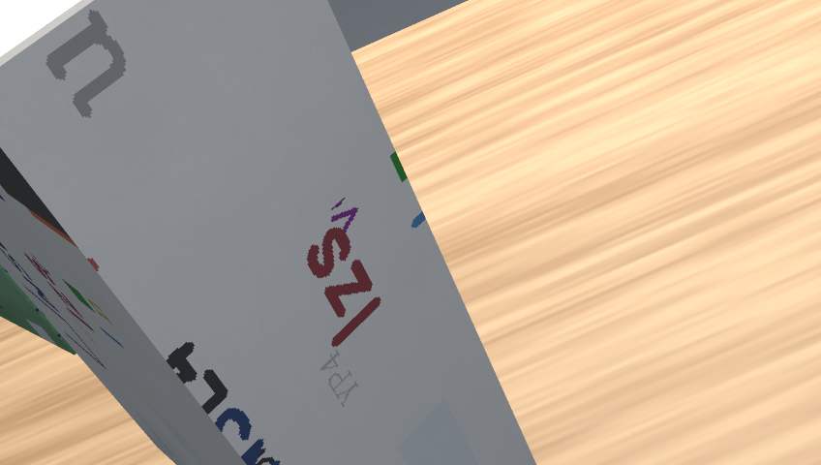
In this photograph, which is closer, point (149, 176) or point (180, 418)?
point (149, 176)

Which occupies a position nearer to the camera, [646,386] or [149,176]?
[149,176]

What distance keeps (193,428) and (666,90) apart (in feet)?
0.872

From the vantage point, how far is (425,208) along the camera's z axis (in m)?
0.410

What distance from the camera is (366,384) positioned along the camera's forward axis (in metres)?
0.212

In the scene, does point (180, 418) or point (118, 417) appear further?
point (118, 417)

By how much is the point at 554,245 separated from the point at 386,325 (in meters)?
0.169

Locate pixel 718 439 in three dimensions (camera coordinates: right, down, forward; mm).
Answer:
(89, 60, 287)

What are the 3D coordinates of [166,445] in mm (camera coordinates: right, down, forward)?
(-79, 69, 321)

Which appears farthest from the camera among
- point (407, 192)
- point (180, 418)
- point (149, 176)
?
point (180, 418)

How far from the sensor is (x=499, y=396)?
246 millimetres

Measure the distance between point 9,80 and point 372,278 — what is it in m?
0.085

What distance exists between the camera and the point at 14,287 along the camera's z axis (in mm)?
393

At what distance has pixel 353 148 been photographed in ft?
0.622

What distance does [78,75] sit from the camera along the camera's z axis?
0.489ft

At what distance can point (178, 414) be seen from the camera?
0.224 meters

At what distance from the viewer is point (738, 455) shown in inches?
11.08

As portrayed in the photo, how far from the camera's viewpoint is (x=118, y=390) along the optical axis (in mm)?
308

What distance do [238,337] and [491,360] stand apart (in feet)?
0.546

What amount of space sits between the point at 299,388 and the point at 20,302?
0.249 metres

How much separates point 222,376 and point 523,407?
0.155m

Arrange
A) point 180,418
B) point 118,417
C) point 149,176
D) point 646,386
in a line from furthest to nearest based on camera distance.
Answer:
point 118,417
point 646,386
point 180,418
point 149,176

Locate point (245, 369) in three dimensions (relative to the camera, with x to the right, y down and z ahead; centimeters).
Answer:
(-3.1, 2.6, 18.8)
